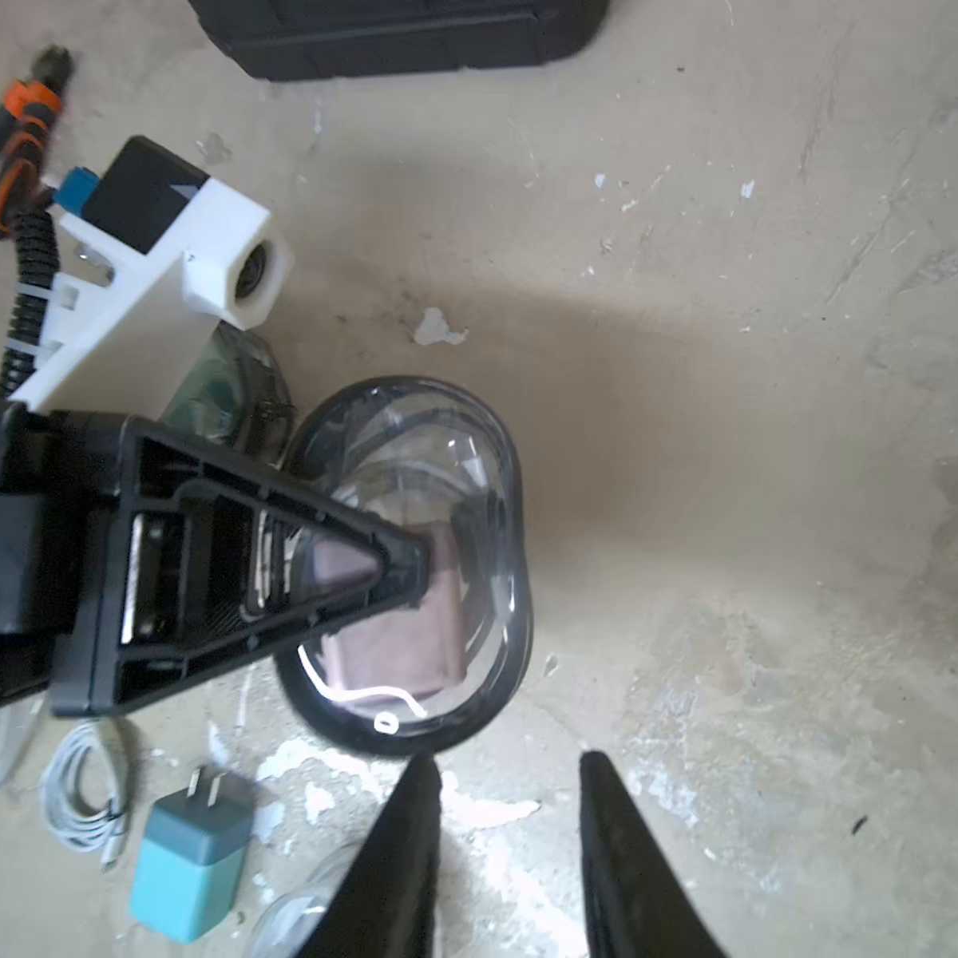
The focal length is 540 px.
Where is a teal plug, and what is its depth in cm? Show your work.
Location: (196, 840)
Edge pixels: (142, 842), (241, 868)
Span in the image = sqrt((241 - 142)^2 + (868 - 842)^2) = 102 px
True span ≈ 4.5 cm
Distance from the camera = focal length * true span / span in the image = 540 * 4.5 / 102 = 23.8 cm
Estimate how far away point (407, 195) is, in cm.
31.1
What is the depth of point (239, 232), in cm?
15.7
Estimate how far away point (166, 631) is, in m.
0.134
